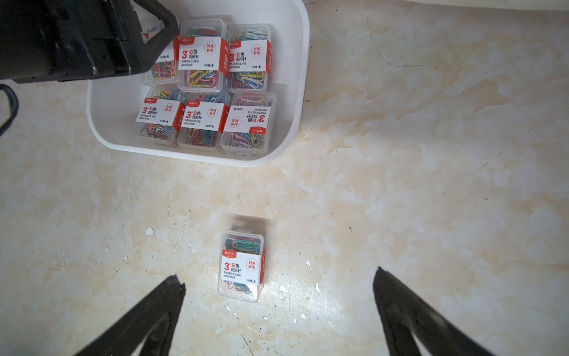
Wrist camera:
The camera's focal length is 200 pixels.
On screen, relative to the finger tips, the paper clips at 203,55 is higher.
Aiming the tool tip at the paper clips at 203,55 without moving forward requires 8.5 cm to the left and 9.8 cm up.
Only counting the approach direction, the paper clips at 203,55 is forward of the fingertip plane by 18.6 cm.
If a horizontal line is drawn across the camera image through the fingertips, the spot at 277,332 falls below it.
